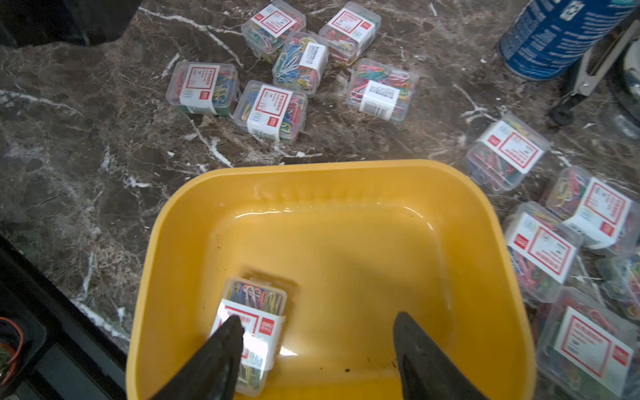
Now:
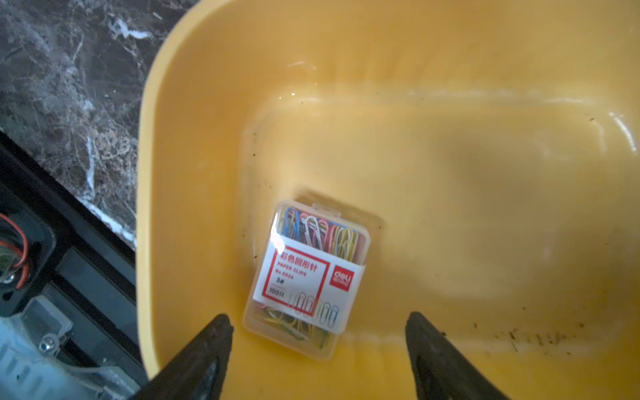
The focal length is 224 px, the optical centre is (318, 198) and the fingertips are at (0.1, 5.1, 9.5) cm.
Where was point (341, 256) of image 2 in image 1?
[268, 311]
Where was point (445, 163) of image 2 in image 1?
[334, 245]
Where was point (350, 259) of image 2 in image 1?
[274, 313]
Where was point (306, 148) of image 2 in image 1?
[250, 242]
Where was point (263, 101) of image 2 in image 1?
[224, 216]
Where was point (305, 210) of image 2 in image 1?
[246, 282]
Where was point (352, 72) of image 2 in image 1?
[276, 198]
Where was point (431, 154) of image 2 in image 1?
[325, 240]
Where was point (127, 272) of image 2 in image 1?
[100, 359]
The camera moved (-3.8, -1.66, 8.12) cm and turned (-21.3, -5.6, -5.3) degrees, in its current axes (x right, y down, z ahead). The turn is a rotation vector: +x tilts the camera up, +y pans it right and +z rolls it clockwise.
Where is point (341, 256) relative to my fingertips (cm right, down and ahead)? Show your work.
Same point in image 1: (268, 311)
Lens distortion: small
With the camera's turn undone = (268, 311) rotated by (21.3, 5.6, 5.3) degrees = (289, 215)
Shift in x = 289 - 341 = -52 px
Pixels from centre = 289 - 318 = -29 px
Depth = (focal length · move right - pixels from centre · move ahead) / shift = (224 · (-3.8) - (-29) · 8.12) / (-52) = (-851.2 - (-235.48)) / (-52) = -615.72 / (-52) = 11.8 cm
Right of the camera ≈ 1.2 cm
Down from the camera ≈ 2.8 cm
From the fingertips = (right, down, depth) - fingertips = (1.2, 2.8, 11.8) - (0.1, 5.1, 9.5) = (1.1, -2.3, 2.3) cm
Would the fingertips close on that exact spot? no
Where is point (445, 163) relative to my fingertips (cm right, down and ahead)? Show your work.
Same point in image 1: (334, 245)
Lens distortion: small
With the camera's turn undone = (334, 245) rotated by (21.3, 5.6, 5.3) degrees = (356, 163)
Shift in x = 356 - 445 = -89 px
Pixels from centre = 356 - 318 = 38 px
Depth = (focal length · move right - pixels from centre · move ahead) / shift = (224 · (-3.8) - 38 · 8.12) / (-89) = (-851.2 - 308.56) / (-89) = -1159.76 / (-89) = 13.0 cm
Right of the camera = (x - centre x) · depth / focal length = (445 - 318) · 13.0 / 224 = 7.4 cm
Down from the camera = (y - centre y) · depth / focal length = (163 - 198) · 13.0 / 224 = -2.0 cm
From the fingertips = (right, down, depth) - fingertips = (7.4, -2.0, 13.0) - (0.1, 5.1, 9.5) = (7.3, -7.1, 3.5) cm
Would the fingertips close on that exact spot? no
